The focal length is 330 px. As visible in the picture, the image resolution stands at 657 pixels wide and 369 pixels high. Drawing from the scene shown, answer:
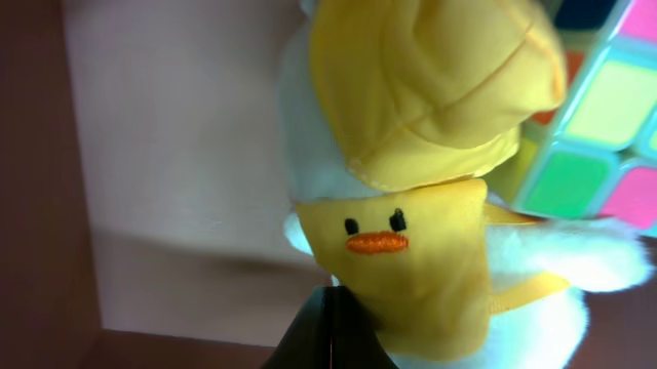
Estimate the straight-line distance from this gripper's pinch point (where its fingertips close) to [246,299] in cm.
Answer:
8.1

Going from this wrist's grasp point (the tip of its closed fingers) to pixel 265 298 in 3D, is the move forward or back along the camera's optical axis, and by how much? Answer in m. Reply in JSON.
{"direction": "forward", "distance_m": 0.068}

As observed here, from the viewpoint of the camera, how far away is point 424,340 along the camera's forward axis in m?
0.078

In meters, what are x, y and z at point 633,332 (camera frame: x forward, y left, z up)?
(0.150, -0.140, -0.068)

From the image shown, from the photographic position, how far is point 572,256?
7.9cm

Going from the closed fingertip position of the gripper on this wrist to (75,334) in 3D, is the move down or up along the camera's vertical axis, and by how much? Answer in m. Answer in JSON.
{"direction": "down", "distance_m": 0.035}

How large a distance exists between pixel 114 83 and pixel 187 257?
78 millimetres

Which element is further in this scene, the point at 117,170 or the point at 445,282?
the point at 117,170

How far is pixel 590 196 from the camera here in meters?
0.078

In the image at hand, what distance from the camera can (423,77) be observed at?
6.1cm

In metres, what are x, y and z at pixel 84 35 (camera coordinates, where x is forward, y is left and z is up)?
(0.109, 0.080, 0.049)

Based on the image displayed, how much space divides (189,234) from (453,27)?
12.9cm

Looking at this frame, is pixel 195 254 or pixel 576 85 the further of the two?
pixel 195 254

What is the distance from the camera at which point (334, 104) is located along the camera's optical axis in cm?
7.3

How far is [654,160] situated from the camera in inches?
2.87

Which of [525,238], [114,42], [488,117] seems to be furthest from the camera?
[114,42]

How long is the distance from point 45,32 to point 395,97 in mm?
116

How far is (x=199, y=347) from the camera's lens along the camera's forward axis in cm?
17.1

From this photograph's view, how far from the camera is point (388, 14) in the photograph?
62 mm

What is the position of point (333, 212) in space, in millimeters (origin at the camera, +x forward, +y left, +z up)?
(81, -2, -7)

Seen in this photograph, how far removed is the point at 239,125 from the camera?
125mm

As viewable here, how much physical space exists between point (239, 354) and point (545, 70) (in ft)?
0.587

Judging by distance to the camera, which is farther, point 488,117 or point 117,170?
point 117,170

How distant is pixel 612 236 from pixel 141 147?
0.150 m

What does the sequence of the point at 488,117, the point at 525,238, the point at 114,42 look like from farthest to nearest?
the point at 114,42
the point at 525,238
the point at 488,117

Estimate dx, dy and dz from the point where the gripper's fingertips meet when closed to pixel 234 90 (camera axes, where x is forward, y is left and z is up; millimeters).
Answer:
(24, 32, 68)
